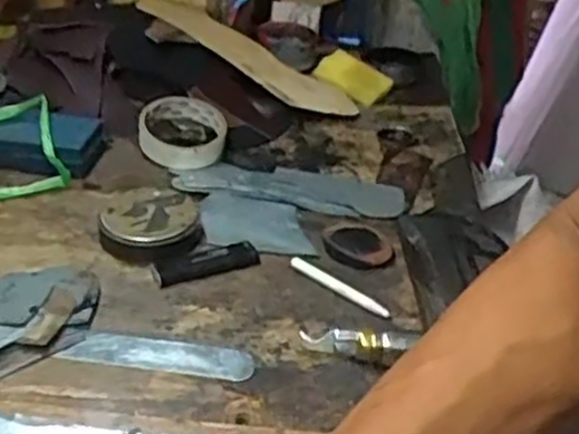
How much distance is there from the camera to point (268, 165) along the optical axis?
2.519 feet

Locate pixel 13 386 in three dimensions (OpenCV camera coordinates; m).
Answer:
(-0.169, 0.104, 0.465)

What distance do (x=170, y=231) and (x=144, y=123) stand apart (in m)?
0.21

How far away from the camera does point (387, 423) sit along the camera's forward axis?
1.077 ft

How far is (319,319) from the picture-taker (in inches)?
21.19

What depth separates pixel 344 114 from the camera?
34.08 inches

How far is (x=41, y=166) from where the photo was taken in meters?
0.71

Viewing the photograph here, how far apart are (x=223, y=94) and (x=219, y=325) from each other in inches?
14.49

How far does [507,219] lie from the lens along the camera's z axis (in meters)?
0.96

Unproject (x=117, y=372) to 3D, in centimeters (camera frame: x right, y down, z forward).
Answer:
(-10.8, 9.7, 47.9)

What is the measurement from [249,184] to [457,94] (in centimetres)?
32.1

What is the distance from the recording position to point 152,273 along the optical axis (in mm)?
566

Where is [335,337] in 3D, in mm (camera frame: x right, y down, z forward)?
(29, 79, 504)

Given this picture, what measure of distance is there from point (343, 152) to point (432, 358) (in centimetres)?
47.1

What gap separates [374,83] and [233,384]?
536 mm

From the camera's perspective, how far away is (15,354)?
483 millimetres

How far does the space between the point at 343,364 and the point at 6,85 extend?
515 millimetres

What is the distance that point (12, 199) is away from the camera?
63.5cm
